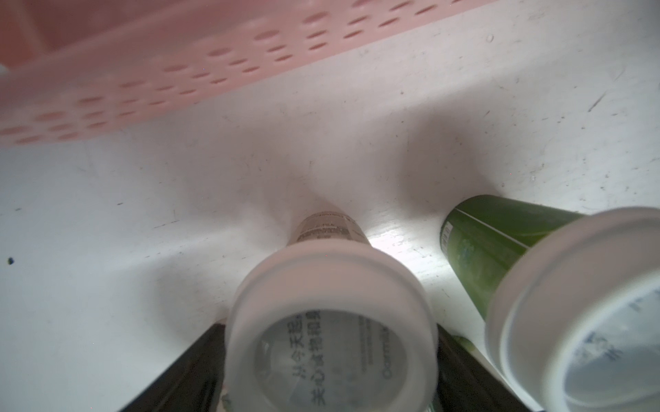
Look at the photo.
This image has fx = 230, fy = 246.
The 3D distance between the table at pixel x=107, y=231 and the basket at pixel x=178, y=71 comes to 12.6 cm.
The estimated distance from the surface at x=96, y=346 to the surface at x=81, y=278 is 5.4 cm.
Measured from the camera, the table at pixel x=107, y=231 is 14.3 cm away.
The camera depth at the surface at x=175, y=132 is 12.7 cm.
